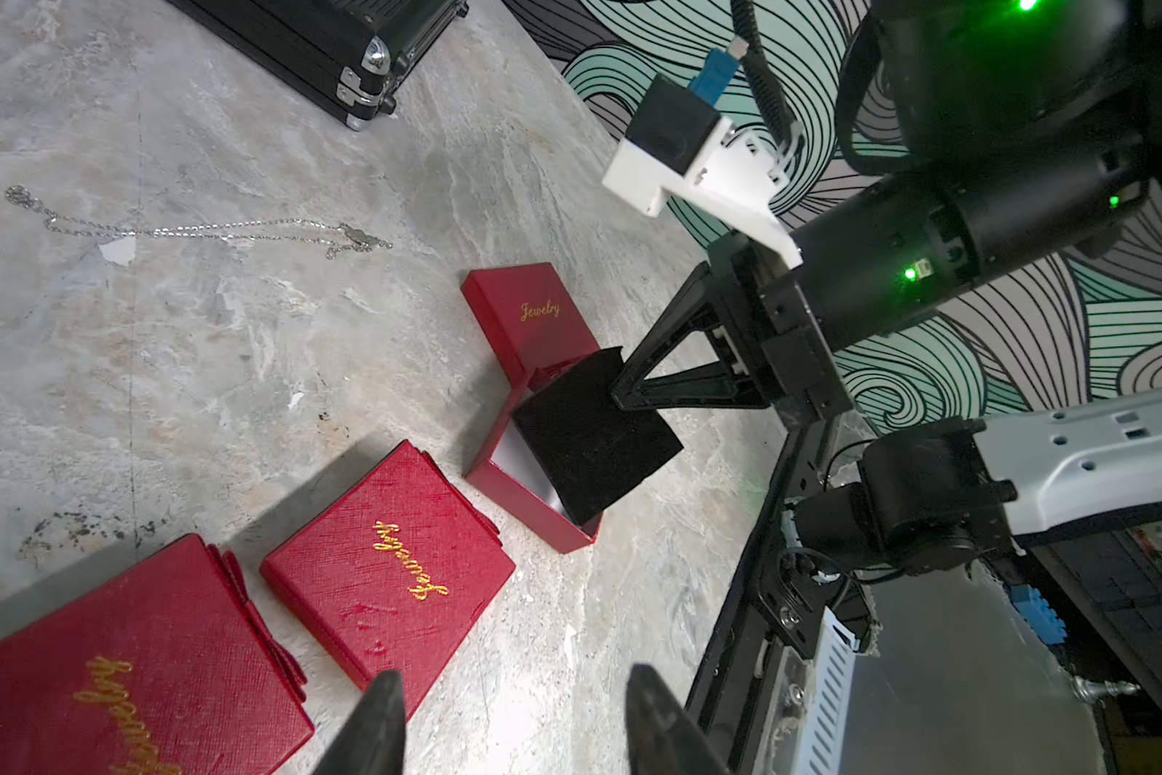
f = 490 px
1. What does the small closed jewelry box at pixel (x=388, y=564) measure across? A rough figure will do.
9 centimetres
2. Can you estimate how far the small closed jewelry box at pixel (x=388, y=564) is from the large closed jewelry box at pixel (x=89, y=693)? A rough figure will do.
10 centimetres
3. Which is nearer to the camera, would you say: the small closed jewelry box at pixel (x=388, y=564) or the large closed jewelry box at pixel (x=89, y=693)?
the large closed jewelry box
